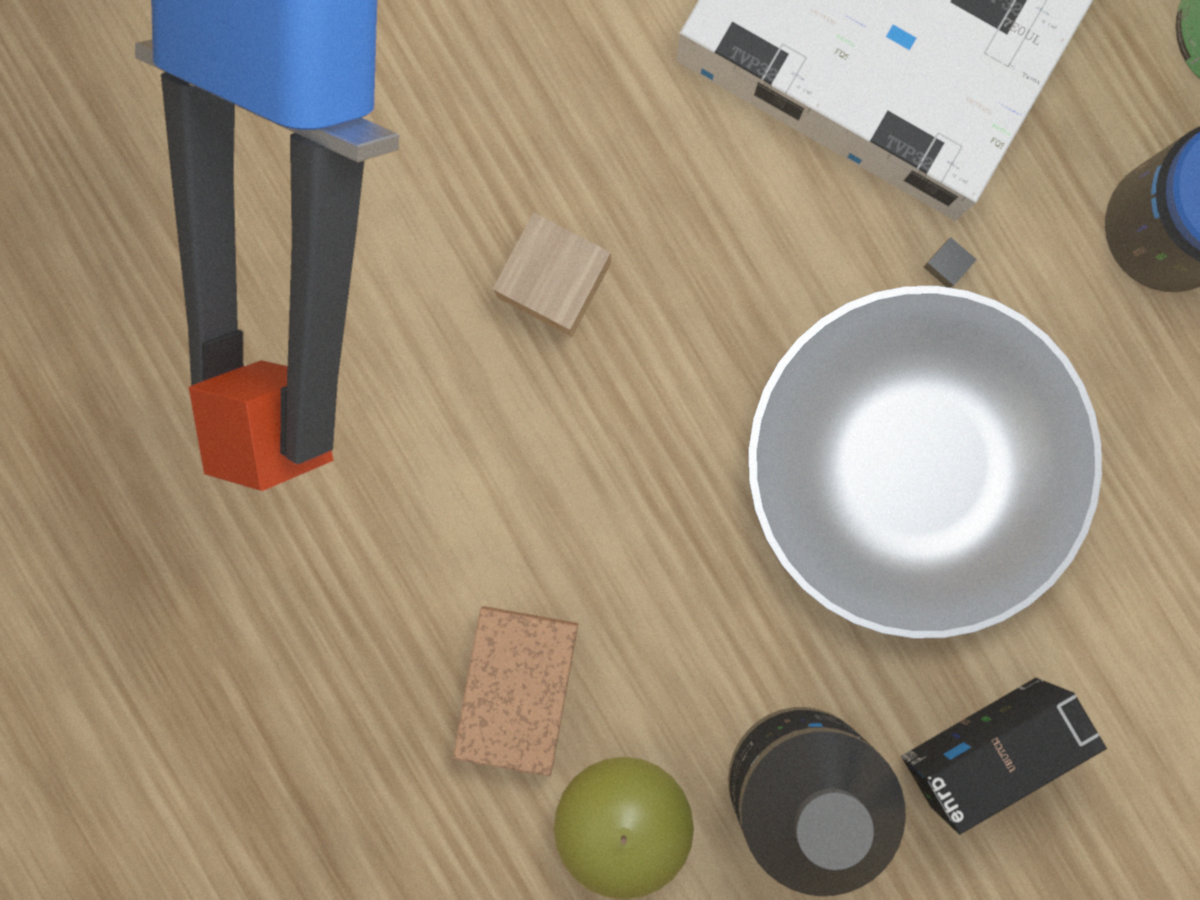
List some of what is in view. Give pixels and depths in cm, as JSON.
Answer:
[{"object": "bowl", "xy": [925, 462], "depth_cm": 94.8}, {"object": "bottle", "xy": [815, 802], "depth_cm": 79.5}]

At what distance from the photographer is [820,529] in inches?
37.07

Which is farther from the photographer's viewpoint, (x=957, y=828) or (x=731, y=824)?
(x=731, y=824)

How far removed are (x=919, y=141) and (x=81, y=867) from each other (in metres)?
0.51

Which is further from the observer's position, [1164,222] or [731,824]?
[731,824]

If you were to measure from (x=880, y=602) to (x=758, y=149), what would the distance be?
221 millimetres

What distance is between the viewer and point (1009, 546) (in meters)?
0.94

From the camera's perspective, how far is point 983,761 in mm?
865

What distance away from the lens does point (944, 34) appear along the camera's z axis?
2.952ft

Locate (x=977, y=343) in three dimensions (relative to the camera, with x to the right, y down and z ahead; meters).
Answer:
(0.175, -0.049, 0.938)

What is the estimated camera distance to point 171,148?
70.7 cm

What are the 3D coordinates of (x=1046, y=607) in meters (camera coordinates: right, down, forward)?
(0.209, 0.074, 0.949)

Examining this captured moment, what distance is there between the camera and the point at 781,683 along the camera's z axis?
3.116ft

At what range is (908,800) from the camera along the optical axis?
0.95 m

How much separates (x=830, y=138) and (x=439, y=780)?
1.148 feet

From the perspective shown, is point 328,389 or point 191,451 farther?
point 191,451

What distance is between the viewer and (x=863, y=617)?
91.6cm

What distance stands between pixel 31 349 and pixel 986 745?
477 millimetres
